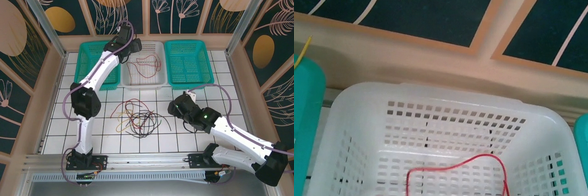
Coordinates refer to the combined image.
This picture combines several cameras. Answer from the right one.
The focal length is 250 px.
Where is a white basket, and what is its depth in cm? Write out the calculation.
Pixel: (435, 95)
Edge pixels: (311, 179), (584, 179)
Apparent size = 584 - 311 = 273 px
Real size ≈ 26.6 cm
Distance = focal length × real size / apparent size = 250 × 26.6 / 273 = 24.4 cm
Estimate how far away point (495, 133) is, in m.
0.320
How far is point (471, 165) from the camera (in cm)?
35.1
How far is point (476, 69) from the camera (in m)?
0.330
